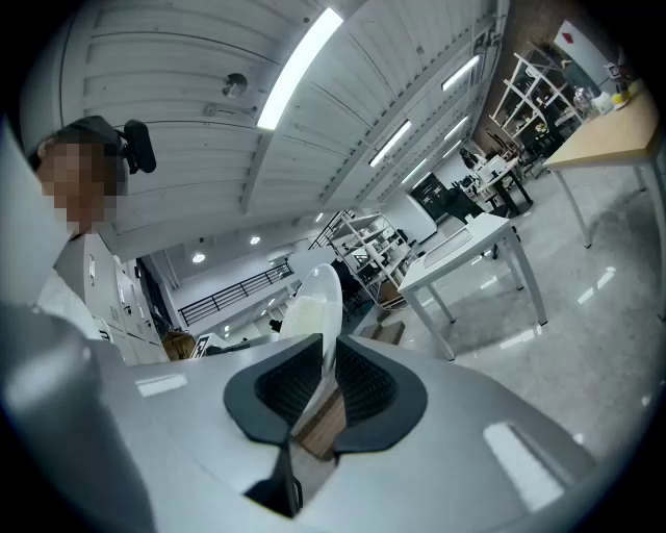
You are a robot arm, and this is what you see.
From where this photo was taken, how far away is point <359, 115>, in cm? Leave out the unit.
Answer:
176.4
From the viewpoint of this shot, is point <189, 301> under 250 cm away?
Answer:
No.
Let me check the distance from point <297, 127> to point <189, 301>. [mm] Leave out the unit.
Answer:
6743
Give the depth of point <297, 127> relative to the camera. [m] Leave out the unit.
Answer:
1.480
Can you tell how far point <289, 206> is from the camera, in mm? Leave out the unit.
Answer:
2654
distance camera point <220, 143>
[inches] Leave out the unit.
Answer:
42.8
